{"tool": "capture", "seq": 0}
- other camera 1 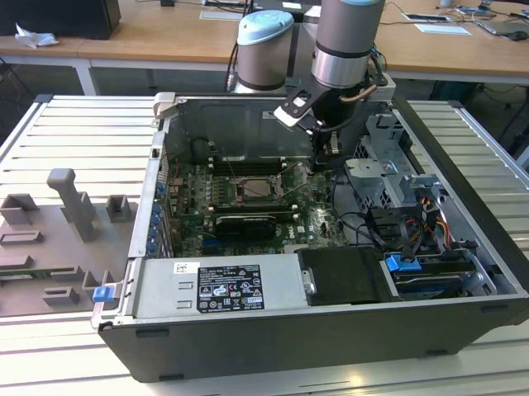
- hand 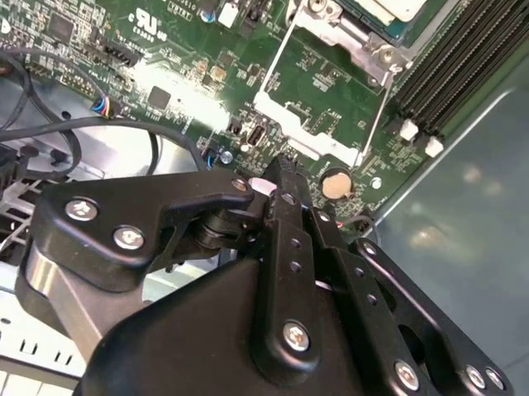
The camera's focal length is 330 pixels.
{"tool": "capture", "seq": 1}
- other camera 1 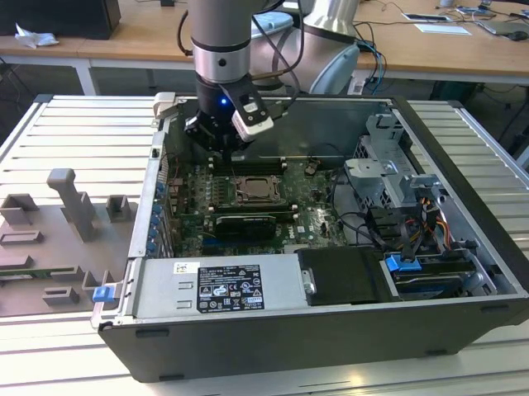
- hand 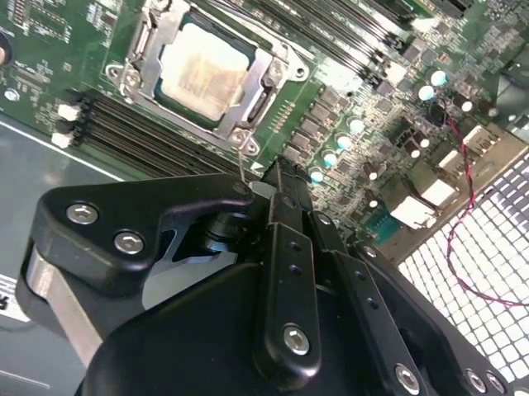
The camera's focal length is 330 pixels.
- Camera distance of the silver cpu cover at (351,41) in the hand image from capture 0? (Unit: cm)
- approx. 16.5 cm
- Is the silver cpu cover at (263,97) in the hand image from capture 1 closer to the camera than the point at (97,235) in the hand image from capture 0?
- no
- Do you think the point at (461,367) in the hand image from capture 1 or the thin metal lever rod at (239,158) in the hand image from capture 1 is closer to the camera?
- the point at (461,367) in the hand image from capture 1
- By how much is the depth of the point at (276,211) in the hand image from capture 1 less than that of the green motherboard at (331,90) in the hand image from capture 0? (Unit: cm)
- 7.8 cm
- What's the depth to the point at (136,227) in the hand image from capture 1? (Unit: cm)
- approx. 7.4 cm
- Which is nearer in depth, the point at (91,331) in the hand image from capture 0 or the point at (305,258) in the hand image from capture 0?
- the point at (91,331) in the hand image from capture 0
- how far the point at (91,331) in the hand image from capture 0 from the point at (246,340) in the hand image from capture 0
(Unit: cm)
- approx. 2.9 cm
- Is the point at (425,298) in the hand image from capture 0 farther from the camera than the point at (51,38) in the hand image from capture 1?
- no
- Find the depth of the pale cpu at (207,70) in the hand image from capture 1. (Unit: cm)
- approx. 18.1 cm
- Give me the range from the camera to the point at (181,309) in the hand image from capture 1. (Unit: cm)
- approx. 6.5 cm
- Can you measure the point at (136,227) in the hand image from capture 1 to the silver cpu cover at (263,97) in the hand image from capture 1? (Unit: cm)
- approx. 13.7 cm
